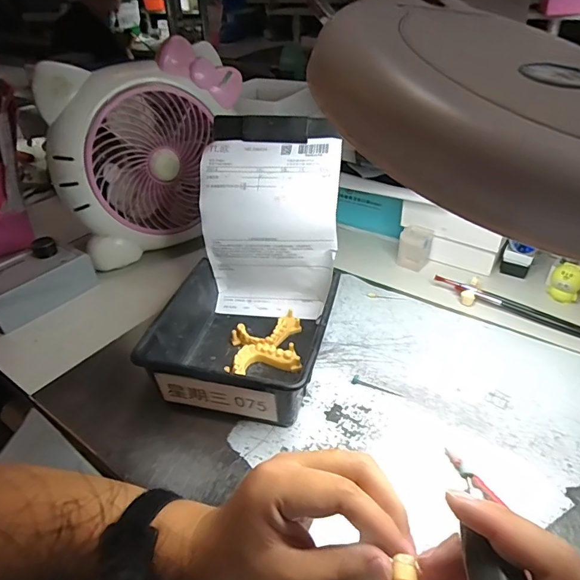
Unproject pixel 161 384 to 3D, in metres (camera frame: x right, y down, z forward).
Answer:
(-0.118, 0.088, 0.404)

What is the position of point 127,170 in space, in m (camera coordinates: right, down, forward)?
(-0.213, -0.156, 0.592)

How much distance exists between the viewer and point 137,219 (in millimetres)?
621

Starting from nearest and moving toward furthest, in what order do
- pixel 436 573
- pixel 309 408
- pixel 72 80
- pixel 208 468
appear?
1. pixel 436 573
2. pixel 208 468
3. pixel 309 408
4. pixel 72 80

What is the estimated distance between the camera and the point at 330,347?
483 millimetres

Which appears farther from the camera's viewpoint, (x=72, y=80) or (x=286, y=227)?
(x=72, y=80)

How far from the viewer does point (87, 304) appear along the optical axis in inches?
23.54

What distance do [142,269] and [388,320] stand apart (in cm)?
35.7

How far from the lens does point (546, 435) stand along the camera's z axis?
381mm

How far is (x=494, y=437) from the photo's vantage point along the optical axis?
0.381m

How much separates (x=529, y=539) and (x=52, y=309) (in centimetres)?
56.4

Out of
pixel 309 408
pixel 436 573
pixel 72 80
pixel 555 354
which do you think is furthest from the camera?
pixel 72 80

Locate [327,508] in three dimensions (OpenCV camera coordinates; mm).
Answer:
(20, 114, 227)

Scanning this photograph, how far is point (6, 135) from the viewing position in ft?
2.041

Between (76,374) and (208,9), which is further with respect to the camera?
(208,9)

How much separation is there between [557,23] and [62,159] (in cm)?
199.5

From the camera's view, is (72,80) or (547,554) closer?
(547,554)

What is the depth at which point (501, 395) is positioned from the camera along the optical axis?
0.417m

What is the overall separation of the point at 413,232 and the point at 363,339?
0.593 ft

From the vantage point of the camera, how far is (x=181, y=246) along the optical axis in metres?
0.670

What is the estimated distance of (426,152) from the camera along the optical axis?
0.604 ft

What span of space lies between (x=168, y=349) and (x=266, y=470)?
0.225m

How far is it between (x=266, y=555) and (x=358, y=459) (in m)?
0.070
